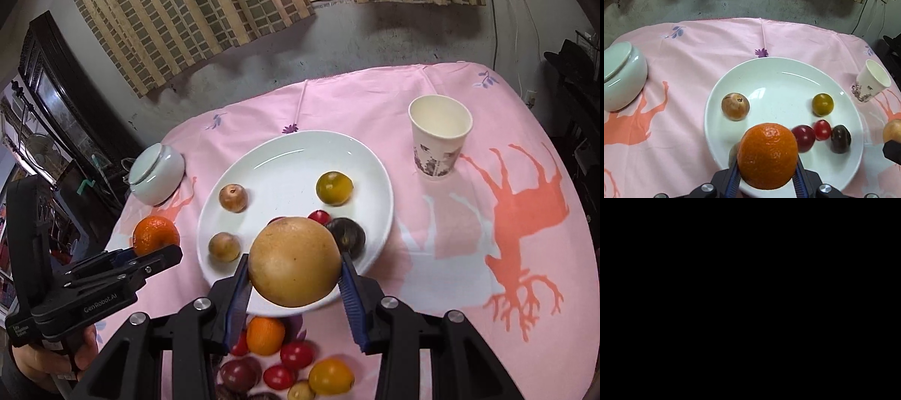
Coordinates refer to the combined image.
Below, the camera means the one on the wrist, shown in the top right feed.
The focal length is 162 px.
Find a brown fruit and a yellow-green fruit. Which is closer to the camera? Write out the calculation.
Brown fruit: at (735, 106), depth ≈ 22.0 cm
Yellow-green fruit: at (823, 104), depth ≈ 25.0 cm
Comparison: 22.0 < 25.0
Closer to the camera: brown fruit
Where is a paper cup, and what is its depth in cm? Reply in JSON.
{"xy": [872, 79], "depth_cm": 25.2}
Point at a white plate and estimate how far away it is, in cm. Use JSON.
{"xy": [781, 73], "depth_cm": 29.4}
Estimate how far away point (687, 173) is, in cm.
19.1
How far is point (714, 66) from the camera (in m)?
0.283
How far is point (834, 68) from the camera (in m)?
0.354
